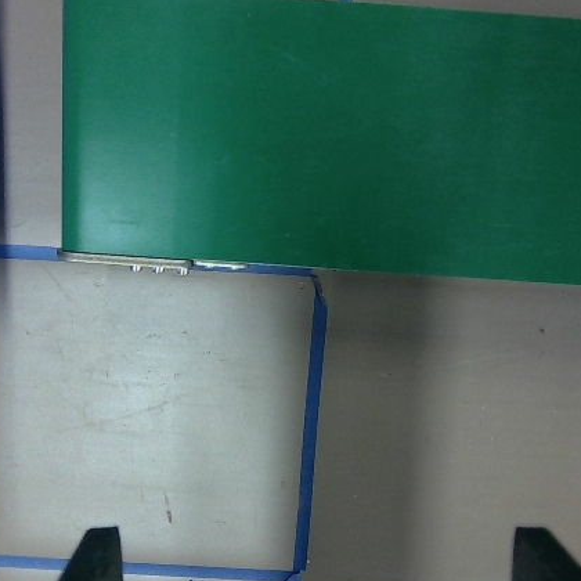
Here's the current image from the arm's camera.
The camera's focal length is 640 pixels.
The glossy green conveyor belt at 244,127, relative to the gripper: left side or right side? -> left
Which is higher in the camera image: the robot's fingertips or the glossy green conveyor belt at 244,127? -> the glossy green conveyor belt at 244,127
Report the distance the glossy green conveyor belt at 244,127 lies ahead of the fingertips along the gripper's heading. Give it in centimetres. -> 22.9
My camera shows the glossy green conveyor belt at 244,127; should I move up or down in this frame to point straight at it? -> up
